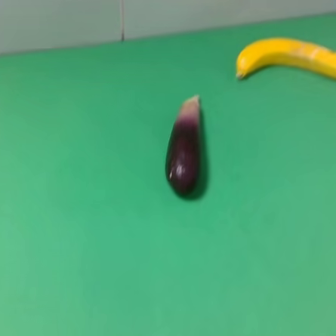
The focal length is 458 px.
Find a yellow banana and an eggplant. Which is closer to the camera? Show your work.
Yellow banana: pixel (300, 57), depth ~ 67.9 cm
Eggplant: pixel (184, 147), depth ~ 55.0 cm
Comparison: 55.0 < 67.9
Answer: eggplant
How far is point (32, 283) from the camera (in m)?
0.49
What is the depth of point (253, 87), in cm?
66.9
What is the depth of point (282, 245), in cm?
52.6
